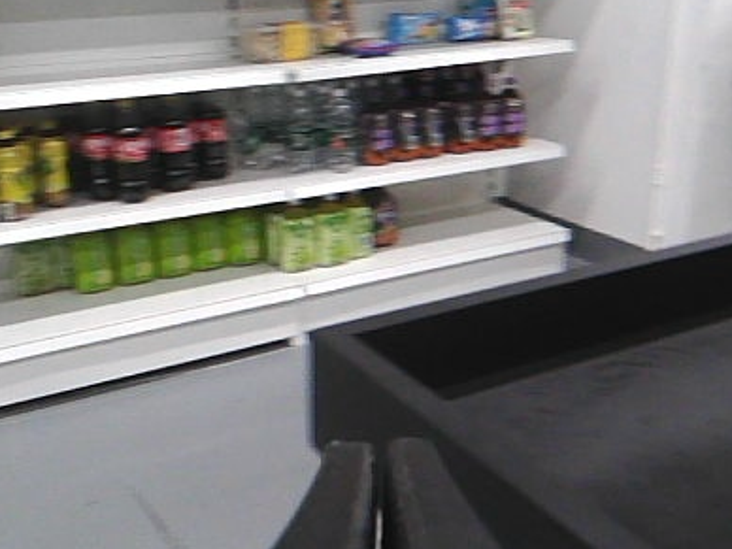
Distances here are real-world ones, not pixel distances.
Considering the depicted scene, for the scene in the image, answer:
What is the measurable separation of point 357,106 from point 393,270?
18.30 inches

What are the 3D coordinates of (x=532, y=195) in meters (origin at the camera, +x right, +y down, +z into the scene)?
(0.565, -0.268, 3.151)

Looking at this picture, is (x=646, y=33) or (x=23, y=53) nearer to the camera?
(x=23, y=53)

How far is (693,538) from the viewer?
577 mm

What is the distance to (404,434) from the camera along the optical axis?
23.66 inches

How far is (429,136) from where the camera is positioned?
261.4 cm

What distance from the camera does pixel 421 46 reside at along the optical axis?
8.667 ft

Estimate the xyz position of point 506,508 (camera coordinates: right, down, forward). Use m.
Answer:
(0.078, 0.131, 0.518)

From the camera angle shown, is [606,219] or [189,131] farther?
[606,219]

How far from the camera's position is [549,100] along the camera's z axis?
2981 millimetres

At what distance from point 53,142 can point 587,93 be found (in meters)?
1.566

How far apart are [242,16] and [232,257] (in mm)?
659

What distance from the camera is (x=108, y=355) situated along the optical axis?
2232mm

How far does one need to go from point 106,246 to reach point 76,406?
1.407 ft

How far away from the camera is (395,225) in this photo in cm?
266.6

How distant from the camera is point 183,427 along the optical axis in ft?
6.836

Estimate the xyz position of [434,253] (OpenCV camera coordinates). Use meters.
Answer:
(0.195, -0.058, 2.643)

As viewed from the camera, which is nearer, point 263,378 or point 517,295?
point 517,295

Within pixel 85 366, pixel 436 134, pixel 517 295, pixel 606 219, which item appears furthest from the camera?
pixel 606 219

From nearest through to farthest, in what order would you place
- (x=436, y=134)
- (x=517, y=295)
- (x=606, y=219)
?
(x=517, y=295)
(x=436, y=134)
(x=606, y=219)

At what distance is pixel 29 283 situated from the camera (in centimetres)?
239.0

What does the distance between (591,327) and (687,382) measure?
0.095m

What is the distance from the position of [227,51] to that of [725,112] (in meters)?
1.384
